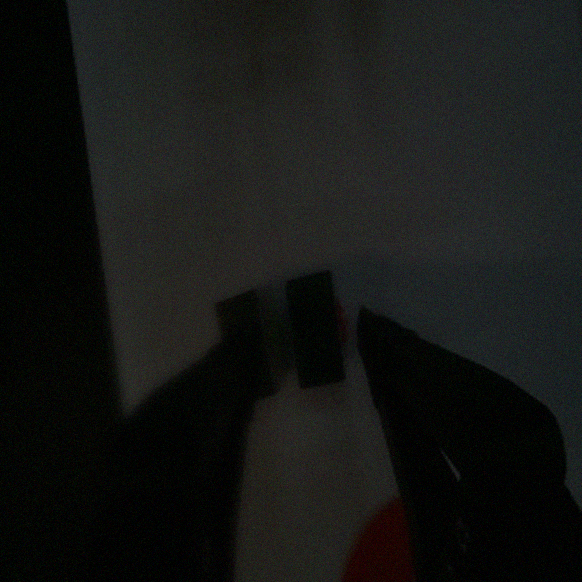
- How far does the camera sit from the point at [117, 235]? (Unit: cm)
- About 19.9cm.
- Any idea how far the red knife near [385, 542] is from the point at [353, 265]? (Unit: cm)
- Roughly 10.8cm in a straight line.
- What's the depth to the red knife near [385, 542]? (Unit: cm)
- Close to 18.1cm.
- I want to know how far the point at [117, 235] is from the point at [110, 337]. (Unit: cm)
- approx 4.4cm
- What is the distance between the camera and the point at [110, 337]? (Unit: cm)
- It's about 20.1cm away.
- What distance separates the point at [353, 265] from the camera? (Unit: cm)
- Maybe 18.1cm.
